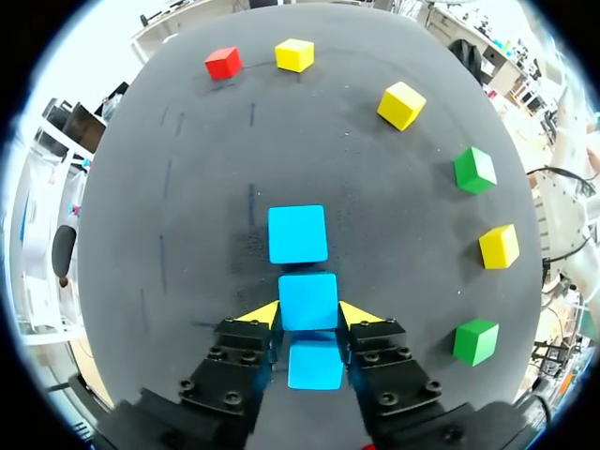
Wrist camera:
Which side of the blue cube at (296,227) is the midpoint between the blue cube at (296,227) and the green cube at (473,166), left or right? Right
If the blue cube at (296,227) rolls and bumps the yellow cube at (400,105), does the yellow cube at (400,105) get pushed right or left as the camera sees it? Right
